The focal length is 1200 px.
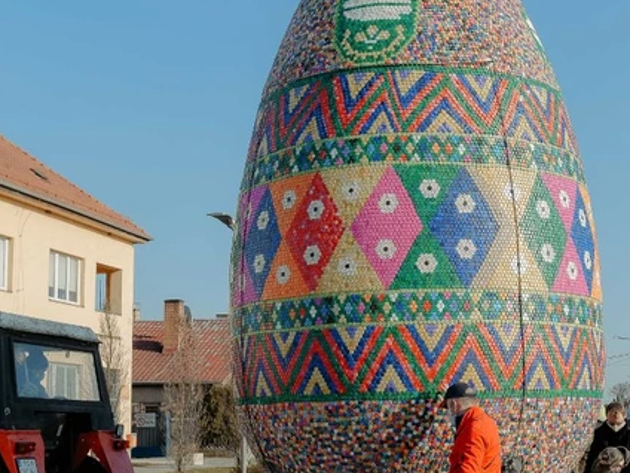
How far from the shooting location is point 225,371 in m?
53.8

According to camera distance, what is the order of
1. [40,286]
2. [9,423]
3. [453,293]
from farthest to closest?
[40,286], [9,423], [453,293]

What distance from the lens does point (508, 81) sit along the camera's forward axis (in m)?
8.65

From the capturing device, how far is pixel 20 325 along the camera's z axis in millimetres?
10817

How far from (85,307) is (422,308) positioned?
28.9 meters

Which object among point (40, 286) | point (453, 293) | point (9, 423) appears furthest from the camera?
point (40, 286)

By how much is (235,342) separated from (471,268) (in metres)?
1.94

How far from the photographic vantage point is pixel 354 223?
27.0 ft

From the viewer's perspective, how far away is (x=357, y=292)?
810 cm

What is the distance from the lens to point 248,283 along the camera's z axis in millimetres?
8783

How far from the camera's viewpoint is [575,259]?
864 centimetres

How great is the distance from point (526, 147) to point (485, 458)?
7.75 feet

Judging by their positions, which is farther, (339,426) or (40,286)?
(40,286)

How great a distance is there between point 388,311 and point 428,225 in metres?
0.64

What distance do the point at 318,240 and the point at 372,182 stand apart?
1.78ft

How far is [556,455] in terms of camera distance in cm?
849

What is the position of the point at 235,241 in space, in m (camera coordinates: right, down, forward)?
(-0.61, 0.04, 9.25)

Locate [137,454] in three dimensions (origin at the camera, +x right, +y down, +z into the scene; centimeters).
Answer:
(-757, 928, 5080)

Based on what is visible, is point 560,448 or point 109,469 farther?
point 109,469

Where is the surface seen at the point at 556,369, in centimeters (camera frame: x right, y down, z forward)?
(168, 92, 831)

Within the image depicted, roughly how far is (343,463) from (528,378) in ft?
4.53

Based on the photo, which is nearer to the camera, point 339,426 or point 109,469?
point 339,426

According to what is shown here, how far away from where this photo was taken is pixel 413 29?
860 centimetres
